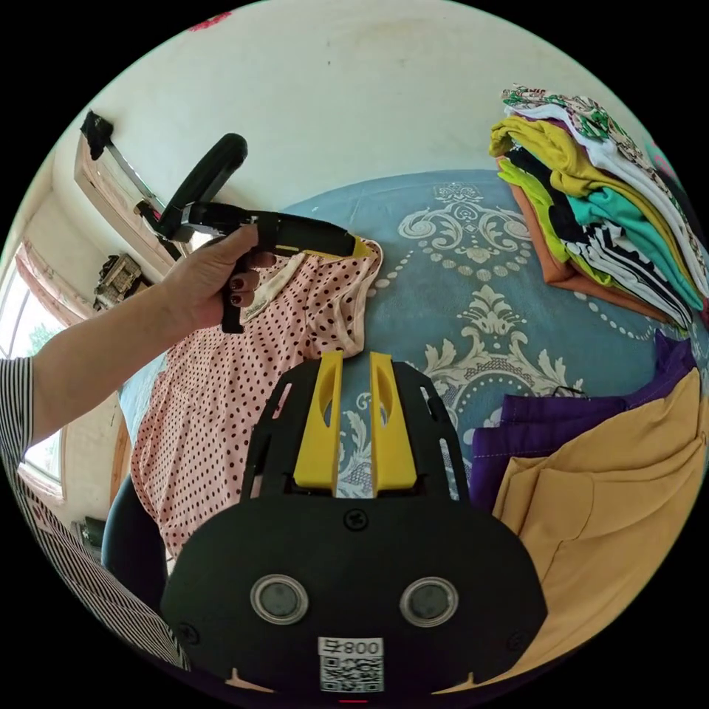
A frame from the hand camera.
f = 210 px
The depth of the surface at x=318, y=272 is 368mm.
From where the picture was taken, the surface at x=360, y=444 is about 207mm away.
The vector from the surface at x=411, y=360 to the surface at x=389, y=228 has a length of 307mm.
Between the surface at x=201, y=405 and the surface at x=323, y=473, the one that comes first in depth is the surface at x=323, y=473.
